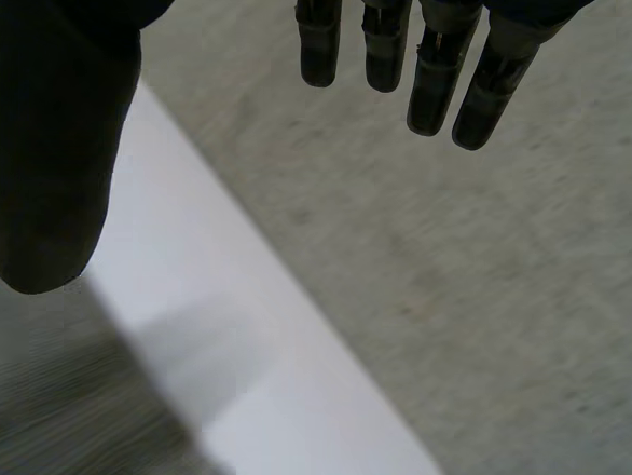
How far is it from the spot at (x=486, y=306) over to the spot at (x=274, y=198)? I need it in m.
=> 0.339 m
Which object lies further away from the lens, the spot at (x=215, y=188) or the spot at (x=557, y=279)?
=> the spot at (x=215, y=188)
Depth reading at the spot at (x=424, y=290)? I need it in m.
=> 0.601 m
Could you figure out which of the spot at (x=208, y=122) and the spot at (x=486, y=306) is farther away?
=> the spot at (x=208, y=122)
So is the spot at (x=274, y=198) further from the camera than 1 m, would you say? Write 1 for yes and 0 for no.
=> 0
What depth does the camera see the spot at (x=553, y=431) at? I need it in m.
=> 0.572 m
